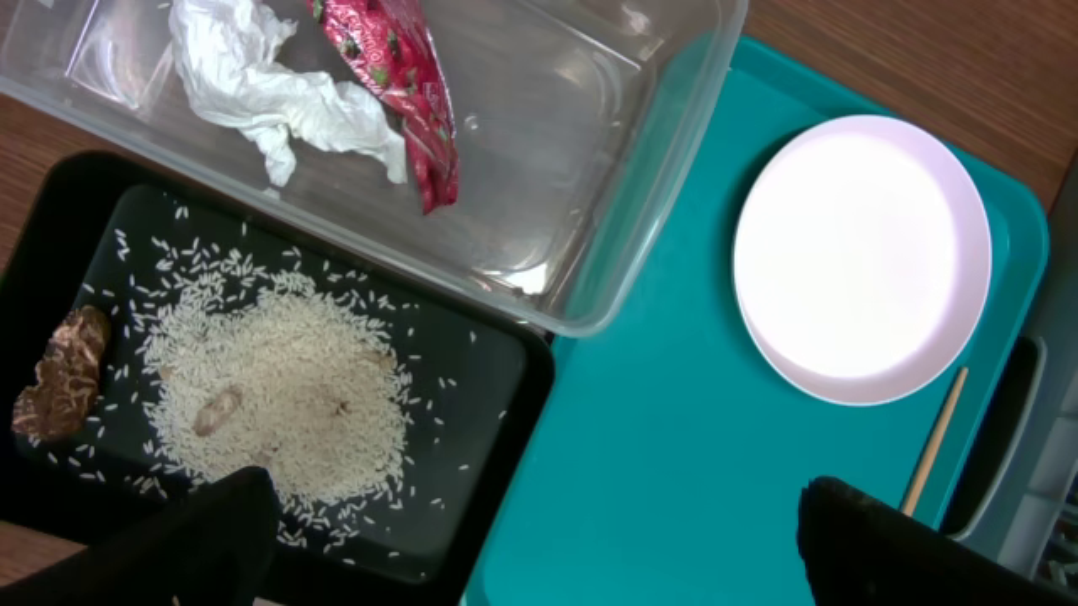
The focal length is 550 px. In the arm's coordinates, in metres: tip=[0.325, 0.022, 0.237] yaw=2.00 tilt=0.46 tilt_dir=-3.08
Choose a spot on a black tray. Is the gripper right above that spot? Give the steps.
Black tray: pixel (103, 196)
Spot straight below the gripper: (472, 347)
Offset right in the image ≈ -0.198 m
Offset up in the image ≈ 0.084 m
Image right, in the arm's axes = (cos(yaw), sin(yaw)) = (cos(2.00), sin(2.00)) = (-0.416, 0.909)
Image up, in the arm's axes = (-sin(yaw), cos(yaw)) = (-0.909, -0.416)
Move = offset right · image right + offset up · image up = -0.198 · (-0.416, 0.909) + 0.084 · (-0.909, -0.416) = (0.006, -0.215) m
Target = tip + move = (0.325, 0.022) + (0.006, -0.215) = (0.331, -0.193) m
Distance to move = √(0.006² + (-0.215)²) = 0.215 m
Lined up (within 0.02 m)? 0.215 ≥ 0.02, so no
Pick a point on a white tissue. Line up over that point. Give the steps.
White tissue: pixel (248, 95)
Spot straight below the gripper: (472, 347)
Offset right in the image ≈ -0.111 m
Offset up in the image ≈ 0.129 m
Image right, in the arm's axes = (cos(yaw), sin(yaw)) = (cos(2.00), sin(2.00)) = (-0.416, 0.909)
Image up, in the arm's axes = (-sin(yaw), cos(yaw)) = (-0.909, -0.416)
Move = offset right · image right + offset up · image up = -0.111 · (-0.416, 0.909) + 0.129 · (-0.909, -0.416) = (-0.071, -0.155) m
Target = tip + move = (0.325, 0.022) + (-0.071, -0.155) = (0.254, -0.133) m
Distance to move = √((-0.071)² + (-0.155)²) = 0.170 m
Lined up before moving (within 0.02 m)? 0.170 ≥ 0.02, so no
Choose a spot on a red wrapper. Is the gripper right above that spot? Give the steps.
Red wrapper: pixel (376, 27)
Spot straight below the gripper: (472, 347)
Offset right in the image ≈ -0.052 m
Offset up in the image ≈ 0.170 m
Image right, in the arm's axes = (cos(yaw), sin(yaw)) = (cos(2.00), sin(2.00)) = (-0.416, 0.909)
Image up, in the arm's axes = (-sin(yaw), cos(yaw)) = (-0.909, -0.416)
Move = offset right · image right + offset up · image up = -0.052 · (-0.416, 0.909) + 0.170 · (-0.909, -0.416) = (-0.133, -0.118) m
Target = tip + move = (0.325, 0.022) + (-0.133, -0.118) = (0.192, -0.096) m
Distance to move = √((-0.133)² + (-0.118)²) = 0.178 m
Lined up (within 0.02 m)? 0.178 ≥ 0.02, so no
